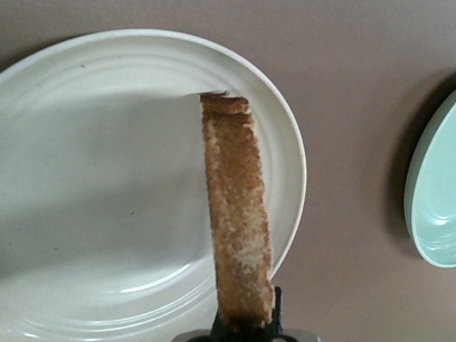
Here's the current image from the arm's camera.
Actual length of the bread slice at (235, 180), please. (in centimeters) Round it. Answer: 7 centimeters.
